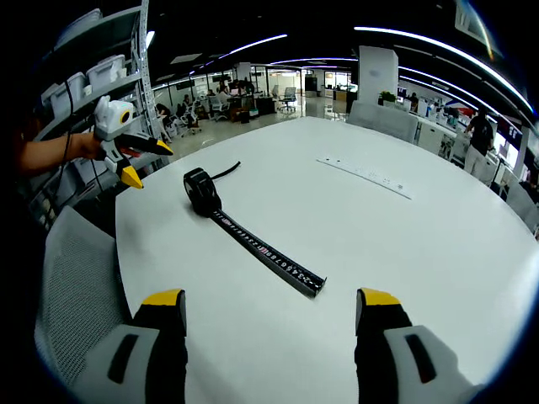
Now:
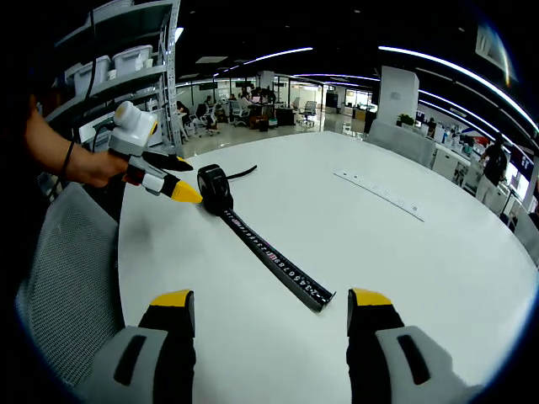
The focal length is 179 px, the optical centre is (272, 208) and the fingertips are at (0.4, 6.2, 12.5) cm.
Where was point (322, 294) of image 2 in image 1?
[315, 280]
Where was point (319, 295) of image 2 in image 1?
[312, 281]
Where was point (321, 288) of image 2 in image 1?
[313, 275]
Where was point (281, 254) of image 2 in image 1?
[272, 247]
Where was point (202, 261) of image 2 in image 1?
[198, 262]
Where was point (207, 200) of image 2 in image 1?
[196, 204]
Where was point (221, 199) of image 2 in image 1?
[208, 200]
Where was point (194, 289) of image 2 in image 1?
[185, 288]
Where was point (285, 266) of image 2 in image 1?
[276, 258]
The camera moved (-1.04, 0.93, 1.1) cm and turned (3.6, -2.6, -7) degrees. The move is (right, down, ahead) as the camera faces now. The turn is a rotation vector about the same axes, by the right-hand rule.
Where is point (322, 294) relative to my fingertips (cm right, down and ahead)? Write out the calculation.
Match in image 1: (315, 280)
Lens distortion: too large to triangulate
Depth ≈ 19.1 cm
Right of the camera ≈ 6.0 cm
Down from the camera ≈ 10.3 cm
Offset = (right, down, depth) - fingertips = (6.0, 10.3, 19.1) - (0.4, 6.2, 12.5) = (5.6, 4.1, 6.6) cm
Between the fingers? no
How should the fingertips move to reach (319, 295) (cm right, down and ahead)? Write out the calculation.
Match in image 1: (312, 281)
Lens distortion: too large to triangulate
Depth ≈ 19.1 cm
Right of the camera ≈ 5.6 cm
Down from the camera ≈ 10.4 cm
Offset = (right, down, depth) - fingertips = (5.6, 10.4, 19.1) - (0.4, 6.2, 12.5) = (5.2, 4.2, 6.6) cm
Between the fingers? no
